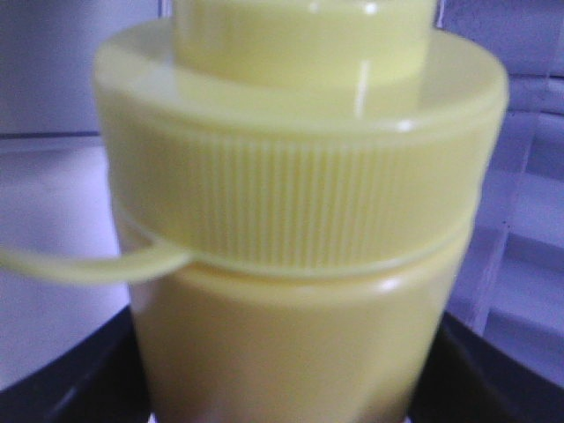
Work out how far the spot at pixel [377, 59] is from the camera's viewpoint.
2.4 inches.
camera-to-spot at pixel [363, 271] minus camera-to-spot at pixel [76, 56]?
-3.6 inches.
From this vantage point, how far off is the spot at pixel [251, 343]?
2.4 inches.
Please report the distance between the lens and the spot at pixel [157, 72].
2.4 inches.
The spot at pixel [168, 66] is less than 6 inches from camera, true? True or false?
True.
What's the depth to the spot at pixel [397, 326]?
2.7 inches.
